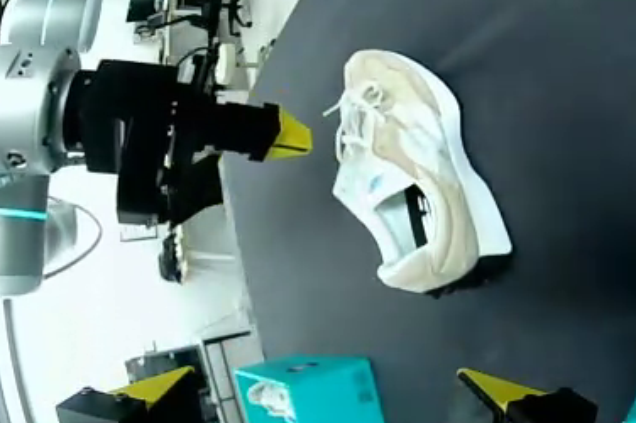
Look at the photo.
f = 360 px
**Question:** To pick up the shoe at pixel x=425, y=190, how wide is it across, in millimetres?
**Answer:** about 133 millimetres

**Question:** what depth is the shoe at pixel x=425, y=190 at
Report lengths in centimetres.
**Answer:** about 28.8 centimetres

